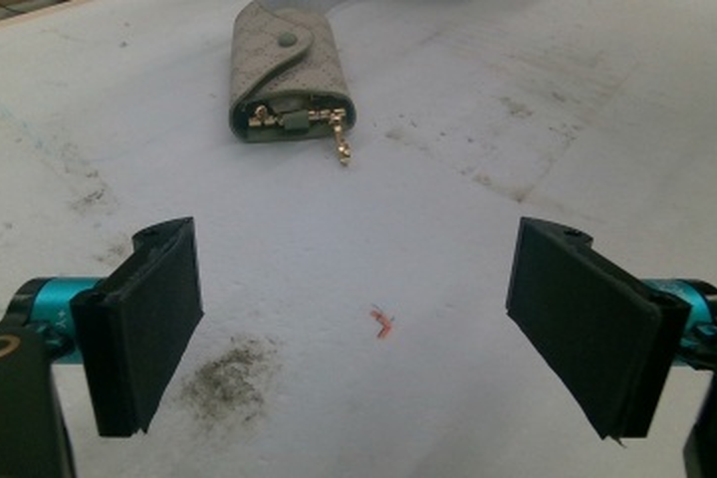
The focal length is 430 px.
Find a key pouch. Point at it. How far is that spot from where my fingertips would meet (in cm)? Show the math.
Where the fingertips would meet: pixel (353, 267), depth ≈ 11.4 cm
Key pouch: pixel (291, 104), depth ≈ 21.0 cm
Forward = object depth - fingertip depth = 21.0 - 11.4 = 9.6 cm
Right of the fingertips ≈ -2.2 cm
Down from the fingertips ≈ -7.3 cm
Straight-line distance = sqrt(forward^2 + right^2 + down^2) = sqrt(9.6^2 + (-2.2)^2 + (-7.3)^2) = 12.3 cm
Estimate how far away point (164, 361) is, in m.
0.083
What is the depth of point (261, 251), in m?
0.172
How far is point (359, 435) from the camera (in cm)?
12.6
